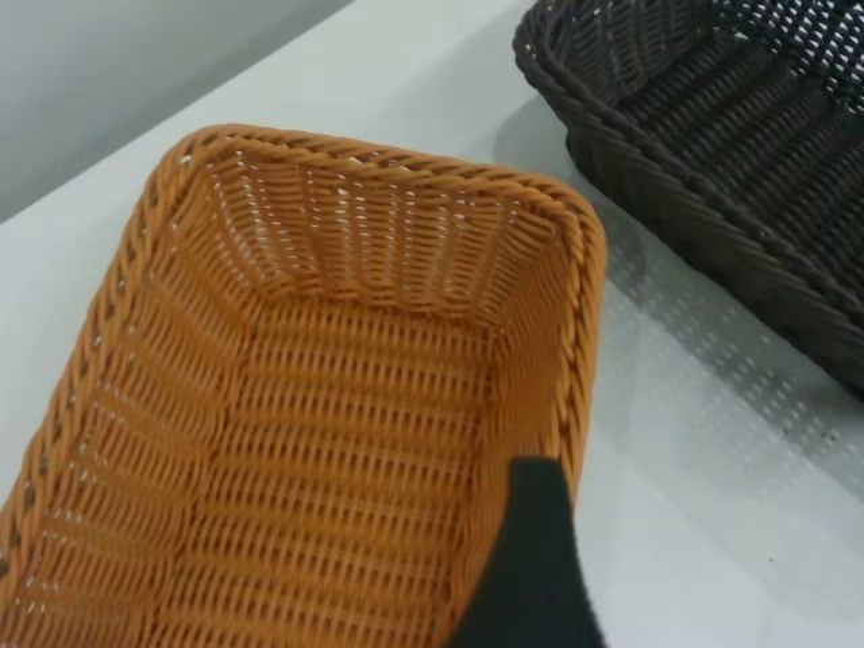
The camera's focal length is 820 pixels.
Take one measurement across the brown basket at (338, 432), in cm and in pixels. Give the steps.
Physical size ≈ 20.1 cm
Opposite edges: (57, 386), (590, 386)
Apparent size = 590 − 57 = 533 px
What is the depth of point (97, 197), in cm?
44.8
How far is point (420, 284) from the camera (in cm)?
39.6
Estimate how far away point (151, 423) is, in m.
0.348
